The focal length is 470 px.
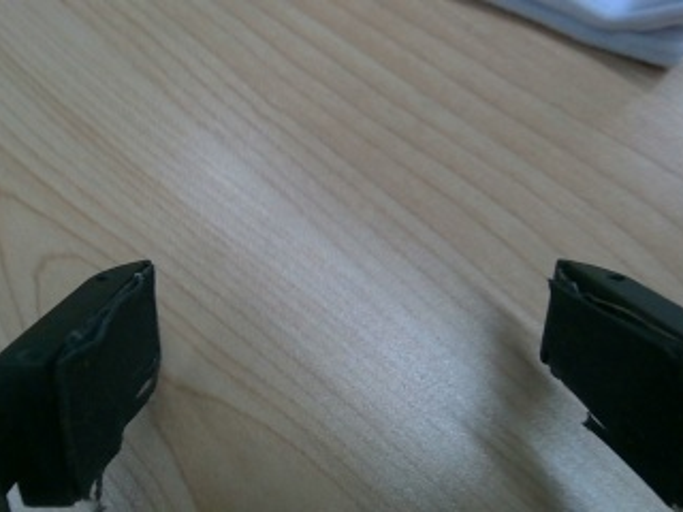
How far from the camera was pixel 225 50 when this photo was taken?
0.15 meters

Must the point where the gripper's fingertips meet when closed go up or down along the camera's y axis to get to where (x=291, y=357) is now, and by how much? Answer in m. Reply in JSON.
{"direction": "down", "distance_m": 0.017}

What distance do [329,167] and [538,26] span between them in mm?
88

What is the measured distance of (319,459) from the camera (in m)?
0.10

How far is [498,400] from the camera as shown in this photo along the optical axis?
4.19 inches

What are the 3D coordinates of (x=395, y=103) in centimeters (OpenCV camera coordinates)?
(1.6, -4.6, 14.0)

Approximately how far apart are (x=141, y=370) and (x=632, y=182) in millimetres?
132

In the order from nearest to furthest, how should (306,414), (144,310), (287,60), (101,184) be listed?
(144,310) < (306,414) < (101,184) < (287,60)

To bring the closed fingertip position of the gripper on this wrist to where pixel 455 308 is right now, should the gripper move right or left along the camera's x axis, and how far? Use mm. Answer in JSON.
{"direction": "right", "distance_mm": 26}

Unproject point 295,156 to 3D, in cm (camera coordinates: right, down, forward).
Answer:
(-1.3, -2.8, 13.1)

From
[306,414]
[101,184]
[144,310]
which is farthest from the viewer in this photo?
[101,184]

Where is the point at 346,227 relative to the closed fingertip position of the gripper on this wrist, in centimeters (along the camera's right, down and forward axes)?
(0.0, -1.4, 1.0)

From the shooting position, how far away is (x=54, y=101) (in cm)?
13.7

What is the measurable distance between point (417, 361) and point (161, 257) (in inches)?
2.72

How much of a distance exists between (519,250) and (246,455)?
0.08 metres

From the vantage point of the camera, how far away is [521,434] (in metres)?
0.10

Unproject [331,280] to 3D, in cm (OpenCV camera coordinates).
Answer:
(-0.3, 0.6, 11.7)

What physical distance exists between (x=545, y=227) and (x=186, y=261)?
0.308ft

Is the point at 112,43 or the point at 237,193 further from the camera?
the point at 112,43

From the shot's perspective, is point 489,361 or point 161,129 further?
point 161,129

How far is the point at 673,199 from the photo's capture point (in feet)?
0.43

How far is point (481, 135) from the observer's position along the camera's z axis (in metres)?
0.14

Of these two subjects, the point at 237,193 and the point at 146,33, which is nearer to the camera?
the point at 237,193

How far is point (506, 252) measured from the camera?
121 millimetres

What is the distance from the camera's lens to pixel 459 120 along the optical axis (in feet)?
0.46

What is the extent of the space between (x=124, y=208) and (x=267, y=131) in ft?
0.15

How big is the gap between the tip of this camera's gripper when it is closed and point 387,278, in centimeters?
1.1
